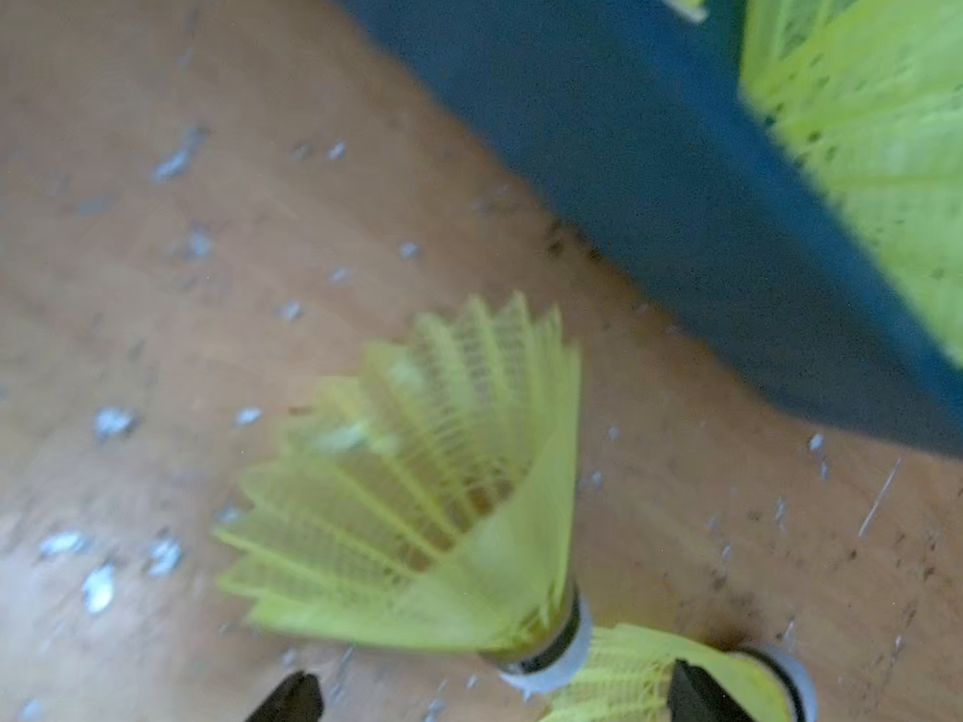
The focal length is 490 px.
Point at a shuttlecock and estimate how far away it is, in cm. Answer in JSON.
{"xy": [404, 536], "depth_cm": 11.3}
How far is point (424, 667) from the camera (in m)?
0.120
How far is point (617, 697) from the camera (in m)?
0.143
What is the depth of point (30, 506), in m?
0.089
